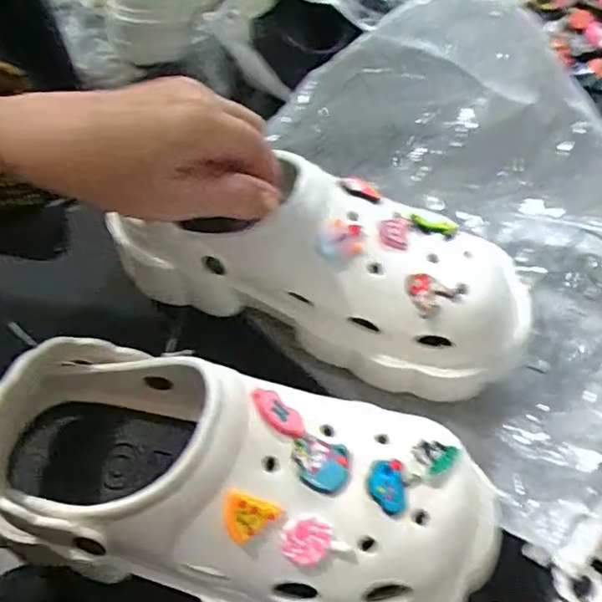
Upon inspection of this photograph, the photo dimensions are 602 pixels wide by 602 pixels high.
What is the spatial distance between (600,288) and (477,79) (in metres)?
0.182

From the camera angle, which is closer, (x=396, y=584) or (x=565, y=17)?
(x=396, y=584)

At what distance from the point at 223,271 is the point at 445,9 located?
0.814 feet

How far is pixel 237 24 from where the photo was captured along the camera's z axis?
508 mm

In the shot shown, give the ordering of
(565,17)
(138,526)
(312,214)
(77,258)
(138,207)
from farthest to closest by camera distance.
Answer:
(565,17)
(77,258)
(312,214)
(138,207)
(138,526)

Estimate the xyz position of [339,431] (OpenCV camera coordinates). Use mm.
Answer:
(18, 62, 301)

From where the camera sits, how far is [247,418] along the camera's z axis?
0.941 ft

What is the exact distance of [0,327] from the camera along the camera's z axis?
484 millimetres

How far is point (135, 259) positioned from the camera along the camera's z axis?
40.5 cm

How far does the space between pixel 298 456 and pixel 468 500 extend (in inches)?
3.21

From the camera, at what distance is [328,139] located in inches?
18.77

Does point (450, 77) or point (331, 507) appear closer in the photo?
point (331, 507)

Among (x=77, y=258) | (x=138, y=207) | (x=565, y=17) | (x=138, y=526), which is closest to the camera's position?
(x=138, y=526)

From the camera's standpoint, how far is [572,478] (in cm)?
34.9

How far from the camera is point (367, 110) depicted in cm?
47.3

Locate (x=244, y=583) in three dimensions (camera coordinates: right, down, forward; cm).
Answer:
(-2.5, 12.6, 28.0)

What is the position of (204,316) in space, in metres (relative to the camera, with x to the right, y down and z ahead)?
(-0.066, 0.011, 0.430)

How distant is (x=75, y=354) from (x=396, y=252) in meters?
0.182

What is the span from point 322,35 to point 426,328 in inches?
10.48

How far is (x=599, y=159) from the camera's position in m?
0.481

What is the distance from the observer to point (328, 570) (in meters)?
0.275

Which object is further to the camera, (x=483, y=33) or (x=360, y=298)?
(x=483, y=33)

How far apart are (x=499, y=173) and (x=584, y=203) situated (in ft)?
0.223
